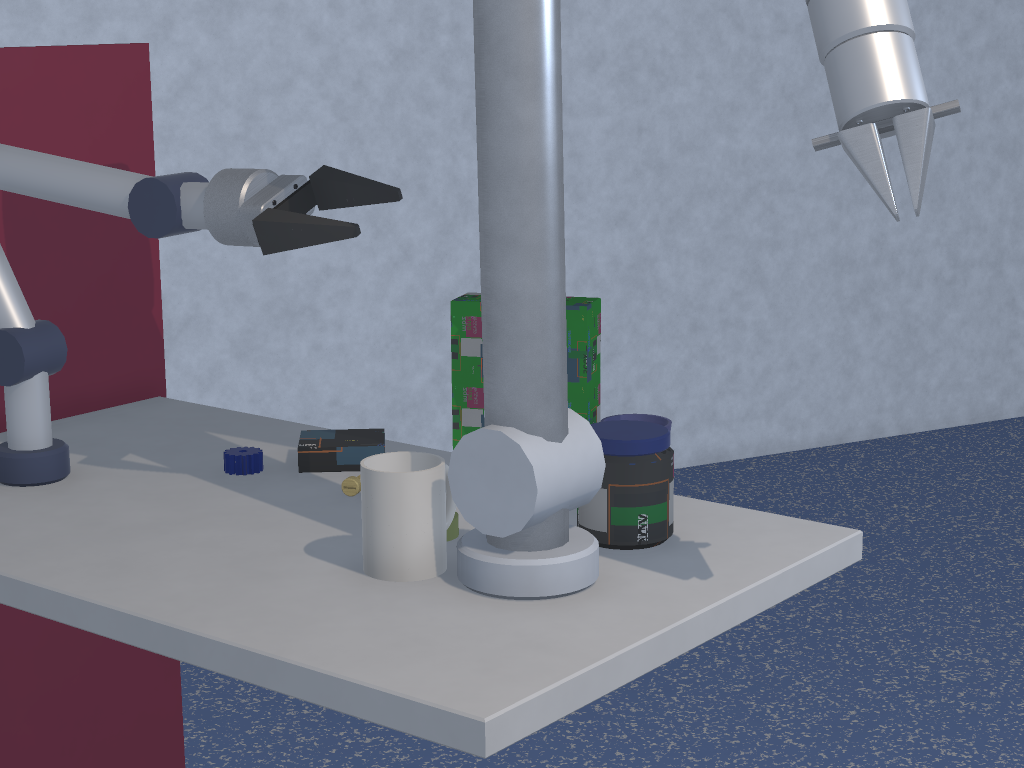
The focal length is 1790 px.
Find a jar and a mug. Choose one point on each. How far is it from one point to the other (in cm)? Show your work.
Jar: at (632, 487), depth ≈ 158.9 cm
Mug: at (405, 515), depth ≈ 151.2 cm
Gap in the image plane ≈ 19.8 cm
Depth gap = 158.9 - 151.2 = 7.7 cm
Distance = √(gap in the image plane² + depth gap²) = √(19.8² + 7.7²) = 21.2 cm
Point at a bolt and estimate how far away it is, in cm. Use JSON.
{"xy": [351, 485], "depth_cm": 178.3}
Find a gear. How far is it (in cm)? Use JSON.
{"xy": [243, 461], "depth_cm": 186.6}
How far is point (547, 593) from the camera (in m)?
1.472
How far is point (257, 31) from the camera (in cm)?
444.3
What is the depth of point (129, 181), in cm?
174.2
